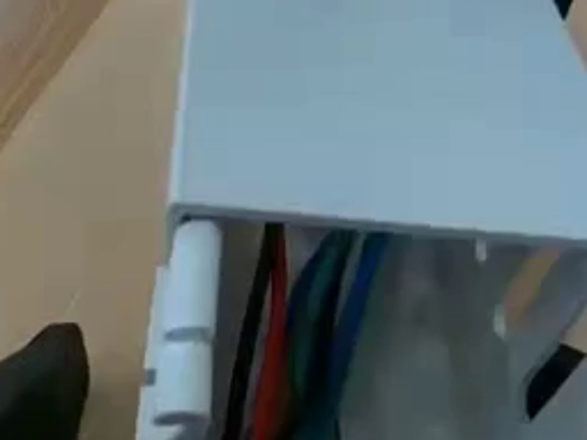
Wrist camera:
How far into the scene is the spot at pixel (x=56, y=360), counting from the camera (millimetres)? Around 93 millimetres.
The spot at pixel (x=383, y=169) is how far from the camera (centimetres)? Depth: 7.7 centimetres.
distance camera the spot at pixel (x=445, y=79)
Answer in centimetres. The camera is 8.9 centimetres from the spot at pixel (x=445, y=79).
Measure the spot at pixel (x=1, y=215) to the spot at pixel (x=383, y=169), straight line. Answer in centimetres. It comes to 7.4 centimetres.
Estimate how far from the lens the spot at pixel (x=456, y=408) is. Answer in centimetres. Around 11.5 centimetres.
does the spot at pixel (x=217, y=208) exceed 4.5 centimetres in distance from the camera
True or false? True.
